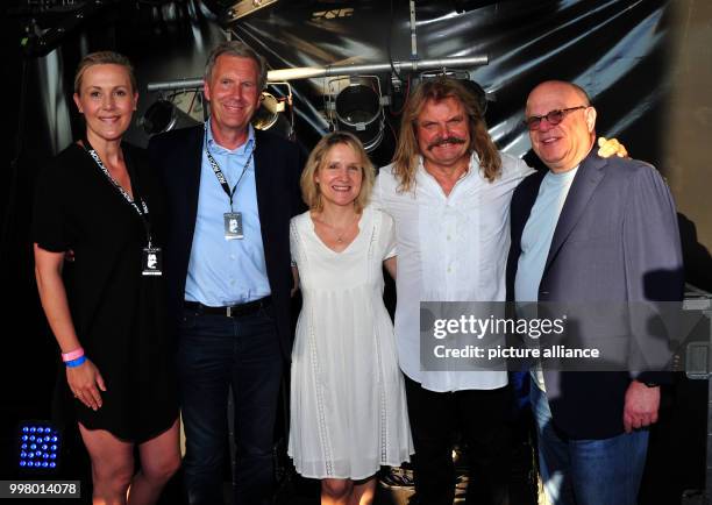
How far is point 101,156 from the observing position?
6.75 feet

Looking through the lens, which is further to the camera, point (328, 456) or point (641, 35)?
point (641, 35)

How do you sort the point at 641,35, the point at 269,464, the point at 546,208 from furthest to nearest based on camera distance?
the point at 641,35
the point at 269,464
the point at 546,208

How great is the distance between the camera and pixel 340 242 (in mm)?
2320

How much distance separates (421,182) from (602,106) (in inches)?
55.2

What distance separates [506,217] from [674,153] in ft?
4.50

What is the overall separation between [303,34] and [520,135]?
1.29 metres

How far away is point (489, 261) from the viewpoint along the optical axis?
2.33 m

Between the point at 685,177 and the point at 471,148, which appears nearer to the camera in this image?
the point at 471,148

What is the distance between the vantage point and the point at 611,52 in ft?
10.6

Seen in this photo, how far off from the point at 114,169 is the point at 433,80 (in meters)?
1.20

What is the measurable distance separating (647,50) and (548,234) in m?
1.67

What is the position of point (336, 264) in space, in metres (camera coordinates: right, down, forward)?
(-0.07, 0.04, 2.28)

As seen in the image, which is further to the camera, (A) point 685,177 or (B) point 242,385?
(A) point 685,177

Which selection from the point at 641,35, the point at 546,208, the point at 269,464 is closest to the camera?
the point at 546,208

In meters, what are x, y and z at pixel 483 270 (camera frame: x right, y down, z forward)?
(0.46, 0.06, 2.32)

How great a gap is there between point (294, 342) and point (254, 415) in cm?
33

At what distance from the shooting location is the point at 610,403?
192cm

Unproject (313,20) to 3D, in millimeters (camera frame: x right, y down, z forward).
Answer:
(-230, -1256, 3492)

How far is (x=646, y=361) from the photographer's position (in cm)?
184

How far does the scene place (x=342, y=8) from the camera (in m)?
3.47

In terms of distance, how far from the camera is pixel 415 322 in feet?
7.81

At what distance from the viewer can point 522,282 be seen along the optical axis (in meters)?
2.17
